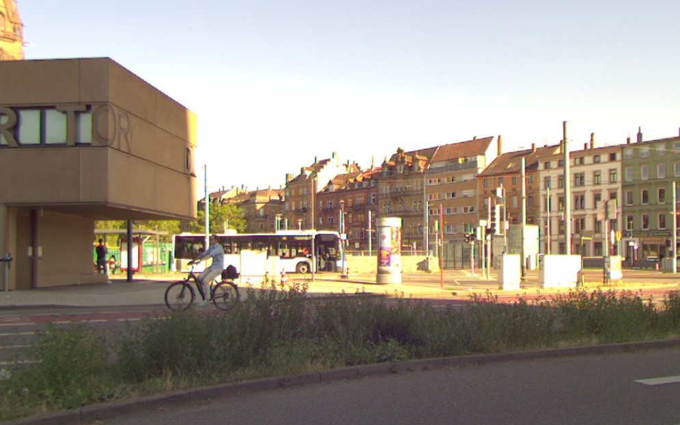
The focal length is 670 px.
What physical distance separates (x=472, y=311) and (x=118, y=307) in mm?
10335

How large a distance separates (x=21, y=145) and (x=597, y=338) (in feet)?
65.1

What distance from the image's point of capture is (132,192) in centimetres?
2450

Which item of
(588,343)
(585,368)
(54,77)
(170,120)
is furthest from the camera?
(170,120)

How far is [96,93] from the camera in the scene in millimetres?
22569

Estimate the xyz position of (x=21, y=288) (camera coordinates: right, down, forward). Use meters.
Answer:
(-10.22, 2.38, 21.72)

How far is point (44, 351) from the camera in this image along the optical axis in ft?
20.6

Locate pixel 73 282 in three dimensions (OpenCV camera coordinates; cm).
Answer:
(-1009, 257, 2553)

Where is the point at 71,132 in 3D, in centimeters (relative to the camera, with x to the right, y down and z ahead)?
(-896, -254, 2278)

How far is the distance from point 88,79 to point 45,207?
17.7 ft

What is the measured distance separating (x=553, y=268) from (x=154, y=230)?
27225 millimetres

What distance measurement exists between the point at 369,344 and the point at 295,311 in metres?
1.17

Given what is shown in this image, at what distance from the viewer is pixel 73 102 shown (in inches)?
891

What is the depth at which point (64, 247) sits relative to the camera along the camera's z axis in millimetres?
26531

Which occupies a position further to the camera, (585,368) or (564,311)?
(564,311)

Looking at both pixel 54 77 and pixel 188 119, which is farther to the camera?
pixel 188 119

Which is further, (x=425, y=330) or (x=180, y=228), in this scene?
(x=180, y=228)

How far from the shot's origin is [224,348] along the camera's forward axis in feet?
24.4

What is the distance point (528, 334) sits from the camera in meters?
9.78

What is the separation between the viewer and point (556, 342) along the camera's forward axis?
364 inches

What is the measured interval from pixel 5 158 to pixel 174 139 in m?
7.48

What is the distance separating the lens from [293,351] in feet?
24.1

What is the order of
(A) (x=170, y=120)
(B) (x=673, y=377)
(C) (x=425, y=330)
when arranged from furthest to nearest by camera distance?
1. (A) (x=170, y=120)
2. (C) (x=425, y=330)
3. (B) (x=673, y=377)
